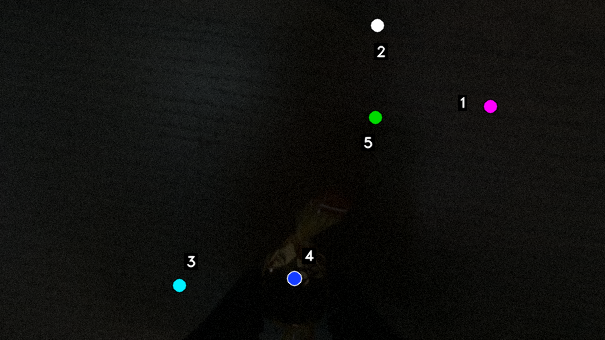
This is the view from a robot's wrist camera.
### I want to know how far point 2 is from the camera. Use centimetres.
approximately 8.3 centimeters

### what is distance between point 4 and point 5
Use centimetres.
approximately 5.1 centimeters

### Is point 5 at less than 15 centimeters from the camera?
yes

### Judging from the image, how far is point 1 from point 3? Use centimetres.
approximately 11.1 centimeters

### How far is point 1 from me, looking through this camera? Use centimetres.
approximately 8.7 centimeters

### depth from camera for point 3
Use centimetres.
approximately 10.3 centimeters

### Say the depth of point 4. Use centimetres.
approximately 8.6 centimeters

